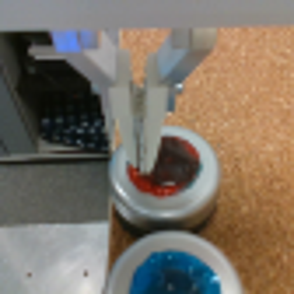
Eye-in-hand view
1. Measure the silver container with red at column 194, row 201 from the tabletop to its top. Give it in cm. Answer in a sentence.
I'd say 3.9 centimeters.
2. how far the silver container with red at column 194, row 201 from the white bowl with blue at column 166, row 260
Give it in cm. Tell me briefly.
Looks like 4.2 centimeters.
